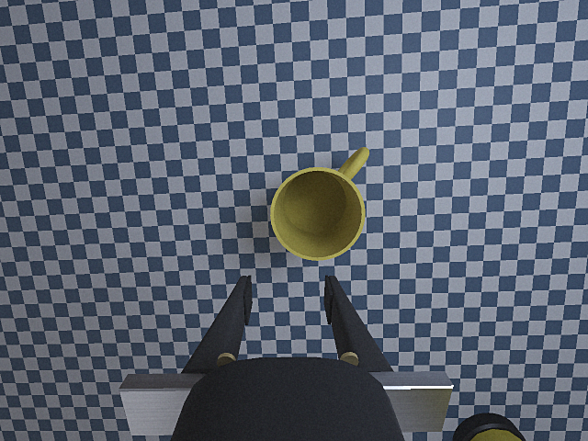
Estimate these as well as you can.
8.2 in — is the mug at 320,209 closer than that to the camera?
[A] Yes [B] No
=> B
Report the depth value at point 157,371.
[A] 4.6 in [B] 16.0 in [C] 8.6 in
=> B
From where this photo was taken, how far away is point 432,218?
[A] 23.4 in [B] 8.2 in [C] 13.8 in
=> C
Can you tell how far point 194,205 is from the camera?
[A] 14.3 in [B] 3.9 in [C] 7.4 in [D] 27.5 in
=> A
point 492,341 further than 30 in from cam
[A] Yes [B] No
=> B
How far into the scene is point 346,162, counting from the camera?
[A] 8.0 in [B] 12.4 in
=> B
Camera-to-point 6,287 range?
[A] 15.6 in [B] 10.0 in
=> A
